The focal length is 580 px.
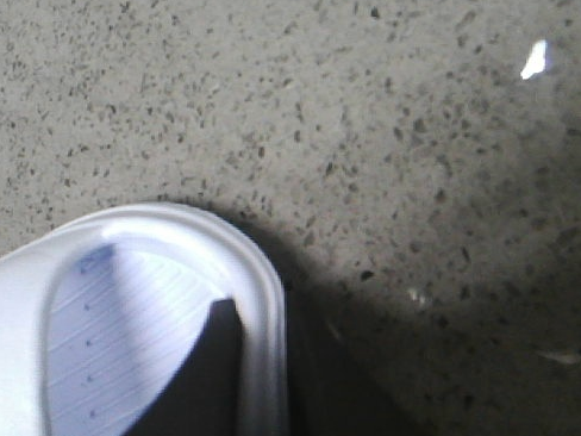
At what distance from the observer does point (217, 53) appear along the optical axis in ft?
0.521

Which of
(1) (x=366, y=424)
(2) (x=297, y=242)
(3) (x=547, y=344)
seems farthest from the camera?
(2) (x=297, y=242)

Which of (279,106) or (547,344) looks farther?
(279,106)

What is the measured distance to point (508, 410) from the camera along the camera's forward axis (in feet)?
0.365

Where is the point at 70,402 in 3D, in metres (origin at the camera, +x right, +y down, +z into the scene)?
(-0.056, 0.047, 0.150)

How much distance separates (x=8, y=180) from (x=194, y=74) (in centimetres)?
8.2

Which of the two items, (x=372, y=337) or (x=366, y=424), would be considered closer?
(x=366, y=424)

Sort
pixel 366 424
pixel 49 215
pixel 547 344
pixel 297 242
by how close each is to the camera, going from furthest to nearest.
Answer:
pixel 49 215
pixel 297 242
pixel 547 344
pixel 366 424

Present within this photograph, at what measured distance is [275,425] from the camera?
10.2cm

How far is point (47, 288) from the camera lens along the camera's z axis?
0.433ft

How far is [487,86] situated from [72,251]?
10.2cm

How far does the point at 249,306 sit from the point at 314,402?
0.032m

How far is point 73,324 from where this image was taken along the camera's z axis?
0.151 m

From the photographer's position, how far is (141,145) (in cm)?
16.8

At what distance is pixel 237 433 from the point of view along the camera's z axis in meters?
0.075

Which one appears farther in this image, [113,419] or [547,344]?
[113,419]

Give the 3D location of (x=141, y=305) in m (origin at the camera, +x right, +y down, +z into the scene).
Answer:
(-0.038, 0.022, 0.147)

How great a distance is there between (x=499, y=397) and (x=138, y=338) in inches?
3.32

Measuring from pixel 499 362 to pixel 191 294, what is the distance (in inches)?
2.75

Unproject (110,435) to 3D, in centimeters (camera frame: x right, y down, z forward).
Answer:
(-4.5, 5.4, 14.7)

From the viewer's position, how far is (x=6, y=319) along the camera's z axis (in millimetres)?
131

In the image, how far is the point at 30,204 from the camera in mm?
189

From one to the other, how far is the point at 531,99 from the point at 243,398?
0.080m
